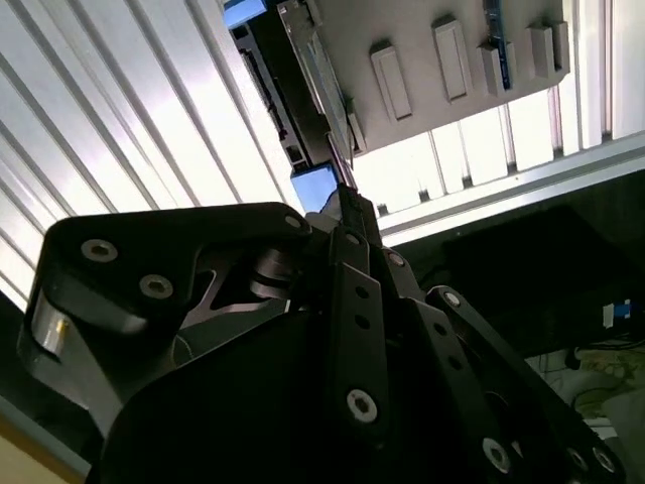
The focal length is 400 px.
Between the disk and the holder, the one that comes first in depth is the disk.
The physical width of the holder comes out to 1.9 cm.
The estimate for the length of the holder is 5.2 cm.
